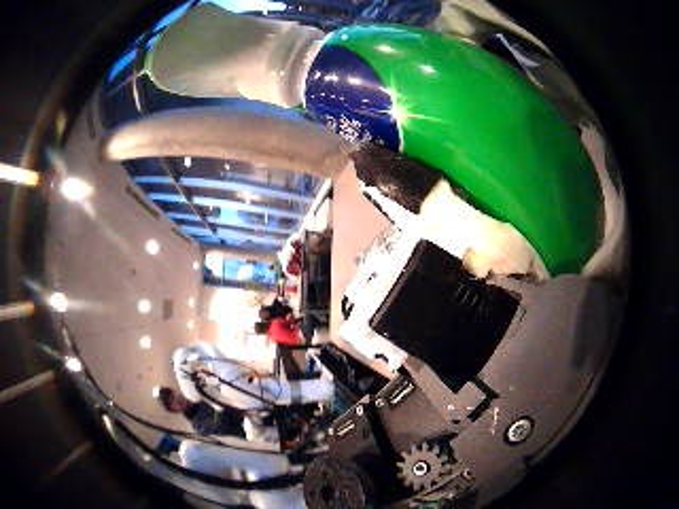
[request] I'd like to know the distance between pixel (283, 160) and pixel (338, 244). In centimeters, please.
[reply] 127.9 cm
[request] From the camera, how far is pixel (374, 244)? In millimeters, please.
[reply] 489 mm
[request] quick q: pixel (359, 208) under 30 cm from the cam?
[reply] no
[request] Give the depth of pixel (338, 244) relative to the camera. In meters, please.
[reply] 0.826 m
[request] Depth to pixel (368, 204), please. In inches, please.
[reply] 23.6 in
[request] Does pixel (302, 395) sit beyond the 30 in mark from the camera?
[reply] no
